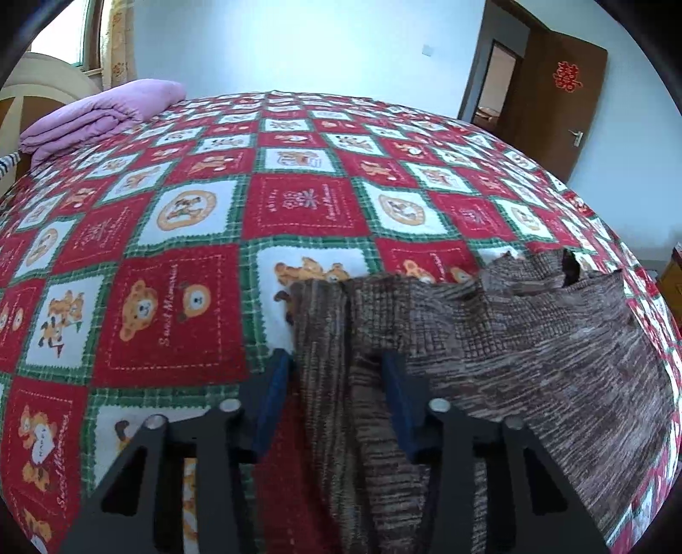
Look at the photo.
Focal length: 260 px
Q: I want to know how far the brown knit garment near (533, 358) is from the camera. Spell it out.
A: thirteen centimetres
Q: Distance from point (171, 139) to the brown knit garment near (533, 358)? Spell it out.
A: fifty-three centimetres
Q: Can you tell how far point (378, 91) is from the camera? Spell it out.
A: one hundred forty-four centimetres
Q: Between point (535, 280) and point (122, 249), how far is it? Spell it out.
A: thirty-five centimetres
Q: Length of the straight line joining point (158, 175) and point (520, 341)? Spell it out.
A: thirty-seven centimetres
